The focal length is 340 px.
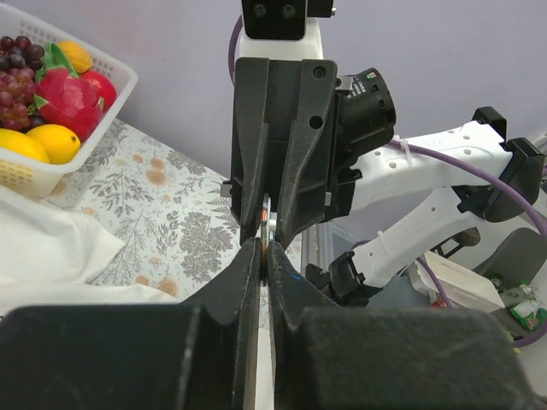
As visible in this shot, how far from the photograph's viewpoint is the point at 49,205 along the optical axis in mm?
493

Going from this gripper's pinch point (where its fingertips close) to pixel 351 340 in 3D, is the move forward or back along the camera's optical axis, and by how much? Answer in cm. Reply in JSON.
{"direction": "back", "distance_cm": 11.5}

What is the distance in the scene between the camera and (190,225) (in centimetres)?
62.1

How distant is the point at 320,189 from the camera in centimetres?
22.0

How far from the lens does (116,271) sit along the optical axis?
0.486 metres

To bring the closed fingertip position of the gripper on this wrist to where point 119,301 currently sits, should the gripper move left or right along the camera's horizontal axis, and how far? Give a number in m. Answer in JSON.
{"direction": "left", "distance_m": 0.196}

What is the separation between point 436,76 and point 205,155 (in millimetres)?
506

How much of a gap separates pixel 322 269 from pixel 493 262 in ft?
5.549

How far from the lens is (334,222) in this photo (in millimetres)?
900

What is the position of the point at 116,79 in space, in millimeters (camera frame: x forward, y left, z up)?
(655, 296, 253)

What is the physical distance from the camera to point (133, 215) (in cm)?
56.7

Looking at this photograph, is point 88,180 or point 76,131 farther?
point 88,180

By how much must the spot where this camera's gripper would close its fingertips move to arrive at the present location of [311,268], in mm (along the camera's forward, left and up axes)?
(568, -97, -111)

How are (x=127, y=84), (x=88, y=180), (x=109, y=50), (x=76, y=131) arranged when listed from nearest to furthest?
(x=76, y=131), (x=88, y=180), (x=127, y=84), (x=109, y=50)

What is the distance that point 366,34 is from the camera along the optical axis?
59.7 cm

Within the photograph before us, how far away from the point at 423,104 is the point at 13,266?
730mm

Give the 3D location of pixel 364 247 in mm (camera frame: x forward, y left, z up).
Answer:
(559, -163, -65)

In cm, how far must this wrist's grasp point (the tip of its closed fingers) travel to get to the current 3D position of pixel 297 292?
6.3

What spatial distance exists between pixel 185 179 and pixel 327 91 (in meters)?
0.536

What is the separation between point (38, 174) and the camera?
0.436m

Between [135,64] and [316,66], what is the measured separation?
0.594 m

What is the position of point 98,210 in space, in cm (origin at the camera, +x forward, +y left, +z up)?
(53.7, 27.1, -0.4)

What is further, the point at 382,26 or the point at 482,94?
the point at 482,94

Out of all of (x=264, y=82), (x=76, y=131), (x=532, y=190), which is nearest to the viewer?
(x=264, y=82)

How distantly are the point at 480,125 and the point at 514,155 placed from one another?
0.053 m

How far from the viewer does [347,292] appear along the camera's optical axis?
0.562 metres

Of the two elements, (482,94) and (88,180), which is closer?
(88,180)
